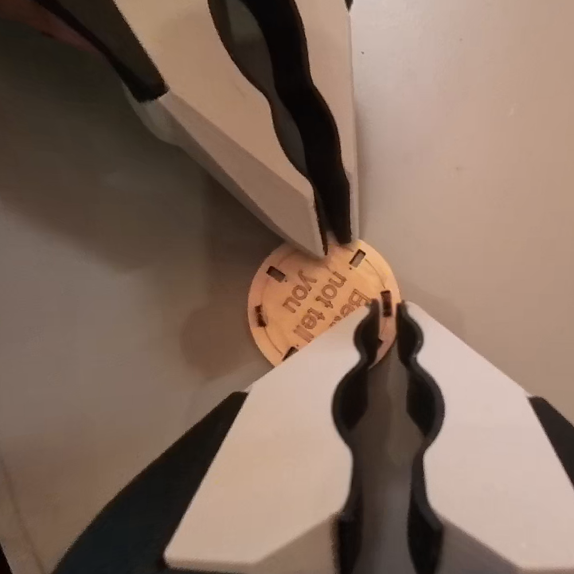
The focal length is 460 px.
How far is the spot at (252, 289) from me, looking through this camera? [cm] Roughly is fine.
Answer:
17
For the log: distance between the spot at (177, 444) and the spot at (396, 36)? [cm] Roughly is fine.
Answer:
16
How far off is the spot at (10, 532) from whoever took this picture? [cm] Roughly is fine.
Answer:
18
